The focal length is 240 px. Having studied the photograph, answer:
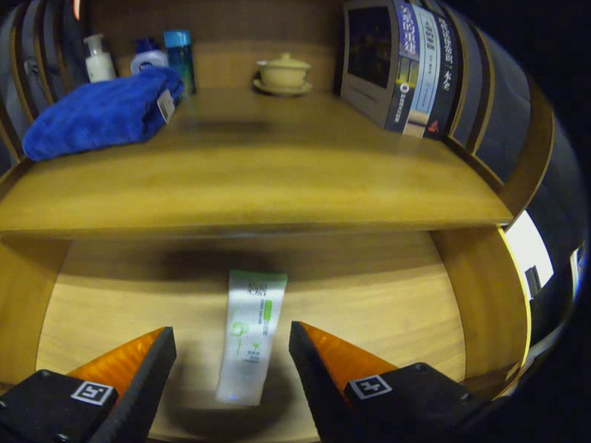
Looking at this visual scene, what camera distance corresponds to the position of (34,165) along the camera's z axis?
0.508ft

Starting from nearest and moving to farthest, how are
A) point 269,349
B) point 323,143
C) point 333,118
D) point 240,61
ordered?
point 269,349 < point 323,143 < point 333,118 < point 240,61

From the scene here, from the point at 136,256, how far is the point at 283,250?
174mm

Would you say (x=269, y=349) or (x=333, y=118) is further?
(x=333, y=118)

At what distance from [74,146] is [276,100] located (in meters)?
0.283

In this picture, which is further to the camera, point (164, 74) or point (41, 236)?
point (164, 74)

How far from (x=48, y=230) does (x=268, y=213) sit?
0.156m

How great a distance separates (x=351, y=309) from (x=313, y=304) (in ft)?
0.139

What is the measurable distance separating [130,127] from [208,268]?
0.599 ft

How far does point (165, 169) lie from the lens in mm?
161

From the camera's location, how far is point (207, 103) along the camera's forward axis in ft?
0.983

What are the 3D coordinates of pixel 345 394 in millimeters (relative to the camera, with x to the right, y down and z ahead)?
(25, 73, 69)

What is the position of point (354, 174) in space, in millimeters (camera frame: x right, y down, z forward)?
(47, -41, 183)

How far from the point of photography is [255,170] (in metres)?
0.170

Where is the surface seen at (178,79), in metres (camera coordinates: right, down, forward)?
(-0.143, -0.233, 0.257)

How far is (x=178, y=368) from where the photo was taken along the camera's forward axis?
16.3cm

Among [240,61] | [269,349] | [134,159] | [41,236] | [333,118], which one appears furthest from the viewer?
[240,61]

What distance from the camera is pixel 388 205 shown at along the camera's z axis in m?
0.161

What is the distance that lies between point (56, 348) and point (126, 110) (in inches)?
11.71

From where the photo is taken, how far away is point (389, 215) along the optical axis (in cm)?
15.4

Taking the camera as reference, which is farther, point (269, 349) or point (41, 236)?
point (269, 349)

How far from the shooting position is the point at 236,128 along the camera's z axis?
22.6 centimetres

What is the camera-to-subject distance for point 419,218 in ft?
0.522
